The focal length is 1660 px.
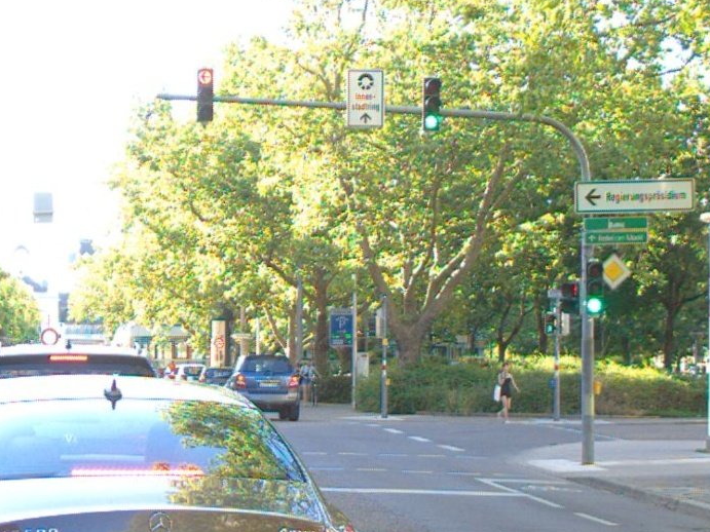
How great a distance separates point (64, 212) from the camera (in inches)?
1862

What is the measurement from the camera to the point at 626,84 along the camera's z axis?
4897 centimetres

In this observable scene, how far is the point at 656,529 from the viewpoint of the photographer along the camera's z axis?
16905 millimetres

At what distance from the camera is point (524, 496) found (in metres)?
20.4

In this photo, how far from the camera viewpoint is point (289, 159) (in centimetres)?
5764

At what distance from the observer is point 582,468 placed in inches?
1023

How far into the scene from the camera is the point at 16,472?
603cm

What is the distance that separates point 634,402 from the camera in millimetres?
49409

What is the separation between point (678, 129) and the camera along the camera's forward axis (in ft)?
186
